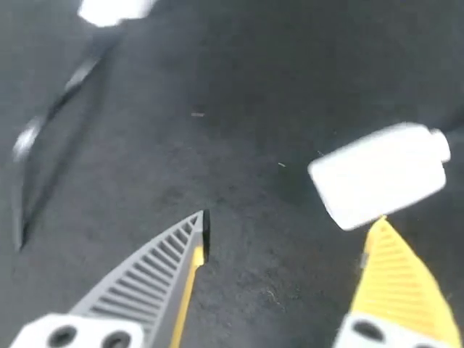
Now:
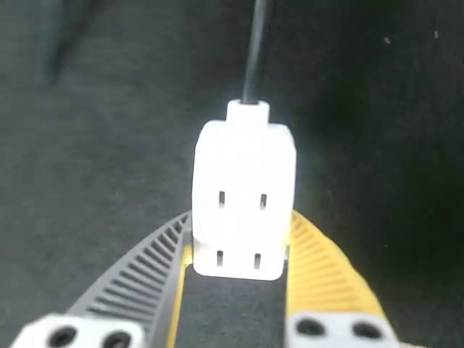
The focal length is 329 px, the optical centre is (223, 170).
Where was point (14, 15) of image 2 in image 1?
out of view
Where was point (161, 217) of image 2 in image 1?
hidden
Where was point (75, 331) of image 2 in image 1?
on the gripper
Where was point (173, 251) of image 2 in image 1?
on the gripper
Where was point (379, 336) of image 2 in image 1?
on the gripper
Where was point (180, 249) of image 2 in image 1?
on the gripper
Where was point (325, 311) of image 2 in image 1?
on the gripper
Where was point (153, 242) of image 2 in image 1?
on the gripper
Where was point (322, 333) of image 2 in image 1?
on the gripper
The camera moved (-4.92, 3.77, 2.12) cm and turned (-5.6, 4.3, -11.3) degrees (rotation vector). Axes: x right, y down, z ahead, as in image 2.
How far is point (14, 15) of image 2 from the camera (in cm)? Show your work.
In image 1: out of view, so can't triangulate
Estimated depth: about 14.2 cm
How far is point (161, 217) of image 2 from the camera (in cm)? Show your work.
In image 1: hidden, so can't triangulate
Estimated depth: about 16.8 cm
